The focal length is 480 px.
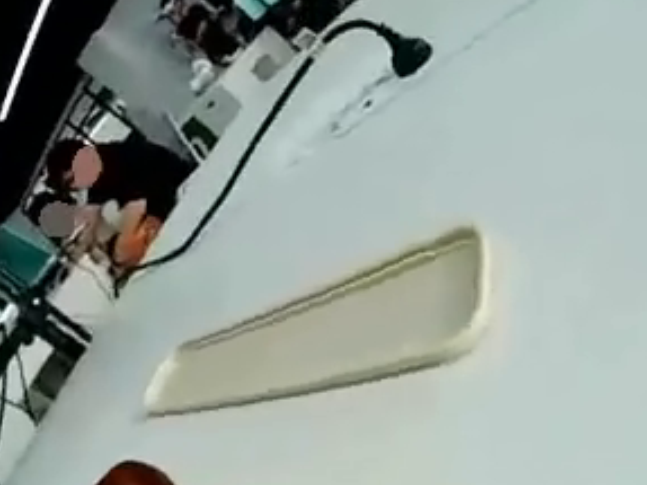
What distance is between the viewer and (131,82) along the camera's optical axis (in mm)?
5161

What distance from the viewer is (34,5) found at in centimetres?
354.3

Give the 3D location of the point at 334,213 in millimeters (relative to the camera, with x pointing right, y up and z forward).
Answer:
(7, 18, 295)

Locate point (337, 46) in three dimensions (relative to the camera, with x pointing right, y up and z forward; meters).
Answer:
(0.036, 0.294, 0.684)

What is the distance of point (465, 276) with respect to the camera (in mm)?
170

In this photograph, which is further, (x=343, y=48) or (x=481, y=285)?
(x=343, y=48)

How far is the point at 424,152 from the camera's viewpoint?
0.260 meters

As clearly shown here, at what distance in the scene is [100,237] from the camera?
2.321 meters

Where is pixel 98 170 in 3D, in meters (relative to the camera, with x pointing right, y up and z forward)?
(-1.131, 0.392, 2.229)

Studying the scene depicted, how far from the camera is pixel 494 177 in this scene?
7.79 inches

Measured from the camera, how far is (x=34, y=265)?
154.1 cm

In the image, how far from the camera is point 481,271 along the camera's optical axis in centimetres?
15.9

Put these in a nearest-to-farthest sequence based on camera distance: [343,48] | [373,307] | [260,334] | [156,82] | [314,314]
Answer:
[373,307]
[314,314]
[260,334]
[343,48]
[156,82]

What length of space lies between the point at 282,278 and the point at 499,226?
0.148 m

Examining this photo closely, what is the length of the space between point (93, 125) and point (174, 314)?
580.5 cm

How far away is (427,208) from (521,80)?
91mm

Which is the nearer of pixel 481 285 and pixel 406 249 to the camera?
pixel 481 285

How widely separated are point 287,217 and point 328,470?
8.90 inches

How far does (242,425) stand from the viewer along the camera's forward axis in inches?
8.19

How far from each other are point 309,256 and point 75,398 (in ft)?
1.192

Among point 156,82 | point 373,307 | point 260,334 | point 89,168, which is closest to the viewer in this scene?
point 373,307

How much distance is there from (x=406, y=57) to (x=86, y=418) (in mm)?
418

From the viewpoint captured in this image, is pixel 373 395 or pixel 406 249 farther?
pixel 406 249
